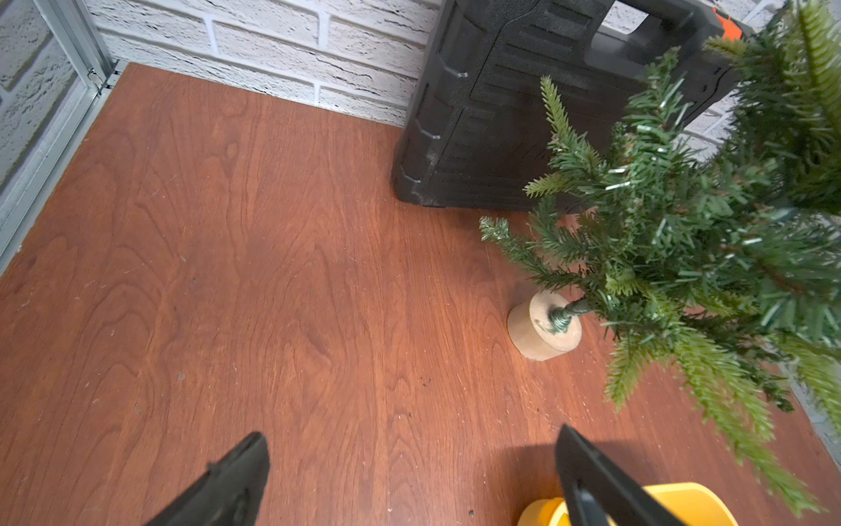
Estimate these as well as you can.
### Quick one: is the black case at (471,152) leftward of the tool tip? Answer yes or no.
no

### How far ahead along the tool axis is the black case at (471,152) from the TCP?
31.0 cm

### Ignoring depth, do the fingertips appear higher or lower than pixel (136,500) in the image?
higher

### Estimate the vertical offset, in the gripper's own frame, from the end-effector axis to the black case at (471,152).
4.8 cm up

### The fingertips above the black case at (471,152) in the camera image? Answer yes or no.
no

